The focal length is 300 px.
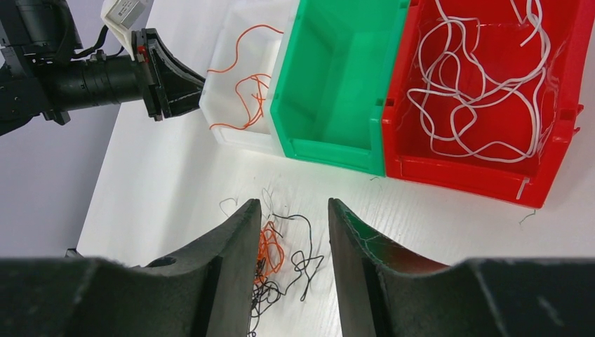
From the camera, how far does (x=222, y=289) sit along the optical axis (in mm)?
70

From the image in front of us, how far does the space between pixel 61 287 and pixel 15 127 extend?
1.287ft

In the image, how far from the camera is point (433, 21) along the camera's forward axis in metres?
0.274

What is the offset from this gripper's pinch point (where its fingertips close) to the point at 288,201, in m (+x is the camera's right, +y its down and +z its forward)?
(-0.008, 0.024, 0.234)

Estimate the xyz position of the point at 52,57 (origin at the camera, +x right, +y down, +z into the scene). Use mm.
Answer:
(-261, -120, 322)

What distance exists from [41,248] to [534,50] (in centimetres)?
88.6

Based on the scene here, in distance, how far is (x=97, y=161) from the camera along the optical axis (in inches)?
27.35

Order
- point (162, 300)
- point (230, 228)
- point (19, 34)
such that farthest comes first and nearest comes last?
1. point (19, 34)
2. point (230, 228)
3. point (162, 300)

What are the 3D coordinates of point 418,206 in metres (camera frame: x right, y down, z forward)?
(0.121, 0.036, 0.299)

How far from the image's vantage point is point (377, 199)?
1.060 feet

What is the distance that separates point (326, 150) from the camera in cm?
31.6

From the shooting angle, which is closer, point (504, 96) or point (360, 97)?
point (504, 96)

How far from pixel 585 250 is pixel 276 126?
0.282 metres

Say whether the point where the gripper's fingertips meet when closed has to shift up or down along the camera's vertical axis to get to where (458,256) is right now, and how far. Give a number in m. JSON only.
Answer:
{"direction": "down", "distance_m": 0.062}

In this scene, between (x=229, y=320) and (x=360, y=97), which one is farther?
(x=360, y=97)

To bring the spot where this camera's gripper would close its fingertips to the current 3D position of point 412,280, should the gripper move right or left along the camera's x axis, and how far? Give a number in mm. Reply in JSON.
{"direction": "right", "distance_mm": 18}

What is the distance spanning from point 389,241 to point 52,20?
0.397m

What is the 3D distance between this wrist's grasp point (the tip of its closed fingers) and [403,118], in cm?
16.2

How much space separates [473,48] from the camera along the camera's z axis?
28.4 cm

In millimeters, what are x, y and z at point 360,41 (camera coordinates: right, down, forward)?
(78, -155, 366)

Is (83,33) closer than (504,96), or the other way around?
(504,96)

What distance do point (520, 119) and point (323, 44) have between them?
0.216m

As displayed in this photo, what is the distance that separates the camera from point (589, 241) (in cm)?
22.9

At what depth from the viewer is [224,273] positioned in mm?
73

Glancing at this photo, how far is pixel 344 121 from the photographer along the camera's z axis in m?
0.358

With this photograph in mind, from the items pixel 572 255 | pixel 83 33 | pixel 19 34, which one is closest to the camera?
pixel 572 255

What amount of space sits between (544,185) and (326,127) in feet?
0.718
